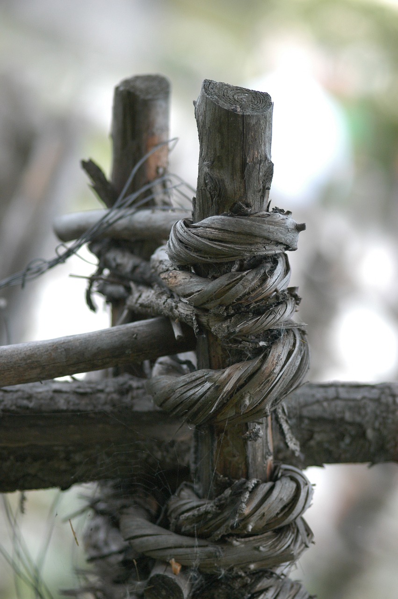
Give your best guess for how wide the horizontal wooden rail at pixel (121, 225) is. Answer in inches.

1.1 inches

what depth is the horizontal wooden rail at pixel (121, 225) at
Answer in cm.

84.6 centimetres

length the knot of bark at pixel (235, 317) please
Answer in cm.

14.1 centimetres

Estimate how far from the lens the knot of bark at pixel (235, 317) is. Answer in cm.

57.7 centimetres

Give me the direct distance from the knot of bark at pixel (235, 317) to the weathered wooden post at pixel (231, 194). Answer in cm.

8.5 centimetres

